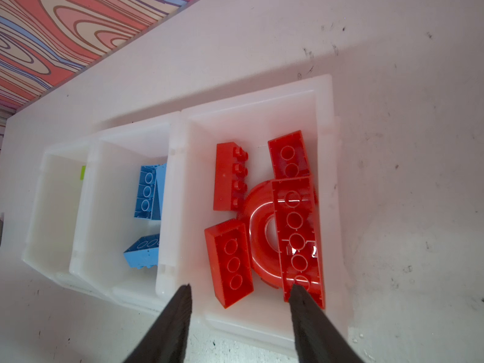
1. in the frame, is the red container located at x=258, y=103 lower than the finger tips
no
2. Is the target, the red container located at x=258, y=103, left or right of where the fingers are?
right
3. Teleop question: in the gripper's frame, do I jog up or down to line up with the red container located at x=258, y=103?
up
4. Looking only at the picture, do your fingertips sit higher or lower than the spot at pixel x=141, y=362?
higher
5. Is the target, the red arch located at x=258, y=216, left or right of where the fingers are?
right
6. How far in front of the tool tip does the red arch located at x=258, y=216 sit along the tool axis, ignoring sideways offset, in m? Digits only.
0.09
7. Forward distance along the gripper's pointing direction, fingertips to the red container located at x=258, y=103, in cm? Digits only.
10
